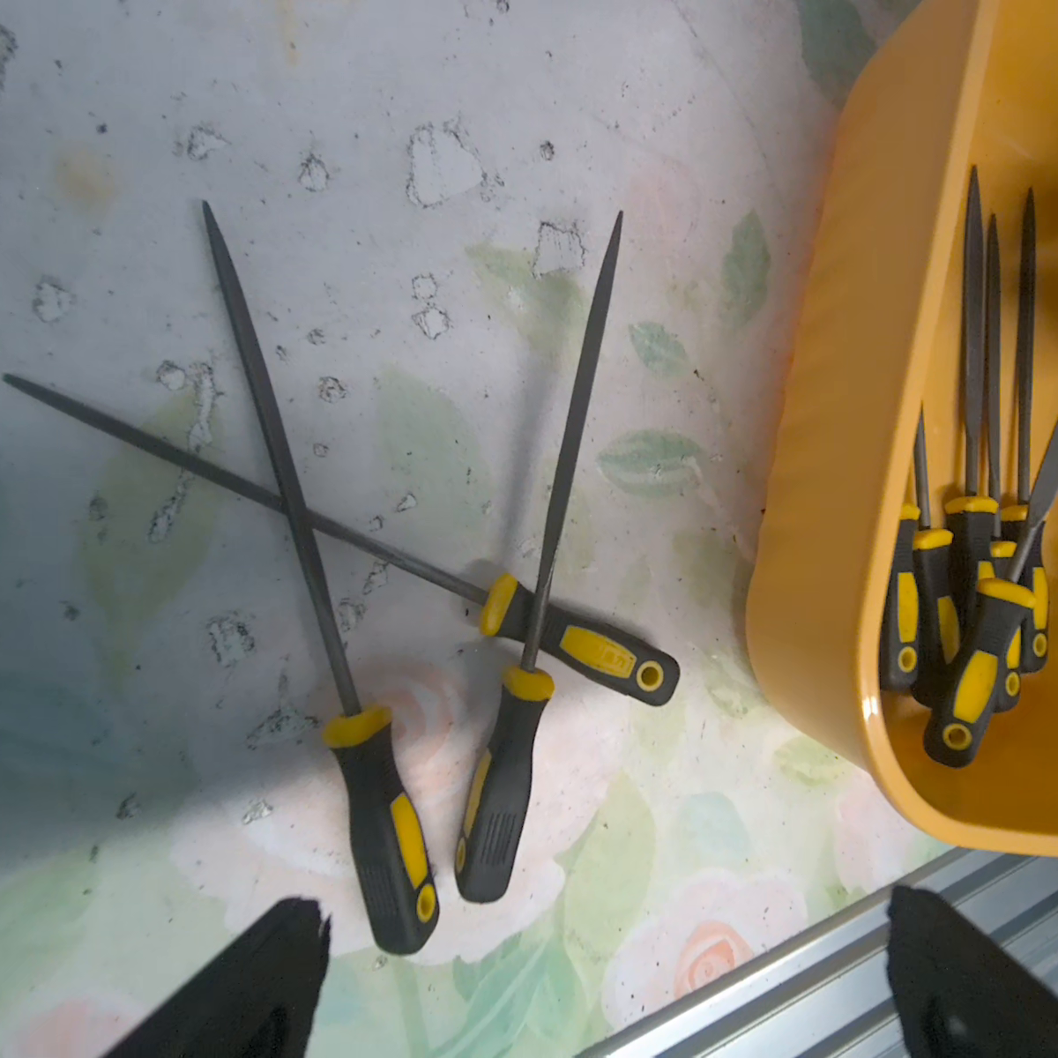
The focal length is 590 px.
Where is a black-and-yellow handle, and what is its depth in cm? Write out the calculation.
Pixel: (390, 850)
Edge pixels: (356, 715), (414, 951)
Size in pixels = √((414 - 356)² + (951 - 715)²) = 243 px
Actual size ≈ 5.8 cm
Distance from the camera = focal length × actual size / size in pixels = 590 × 5.8 / 243 = 14.1 cm
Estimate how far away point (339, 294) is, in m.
0.148
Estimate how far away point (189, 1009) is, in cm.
6.9
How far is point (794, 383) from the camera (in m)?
0.188
